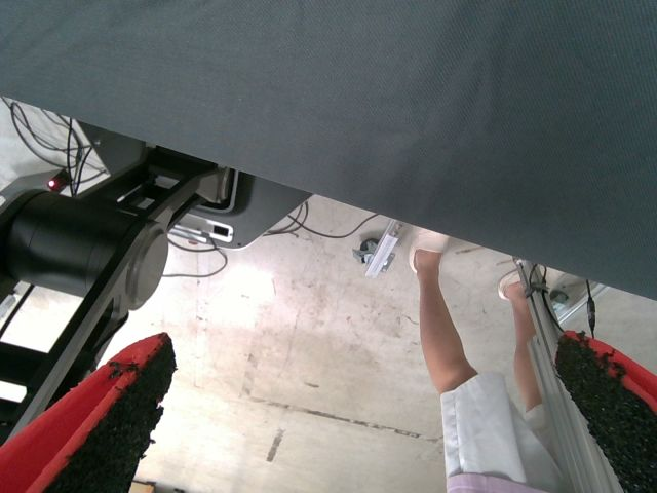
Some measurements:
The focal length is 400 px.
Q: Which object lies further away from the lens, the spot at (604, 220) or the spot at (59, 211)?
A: the spot at (59, 211)
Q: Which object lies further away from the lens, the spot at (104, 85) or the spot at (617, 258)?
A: the spot at (617, 258)
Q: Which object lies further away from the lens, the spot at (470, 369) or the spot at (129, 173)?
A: the spot at (470, 369)
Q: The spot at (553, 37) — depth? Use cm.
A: 15.7 centimetres
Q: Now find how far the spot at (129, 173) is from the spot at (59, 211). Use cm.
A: 23.5 centimetres
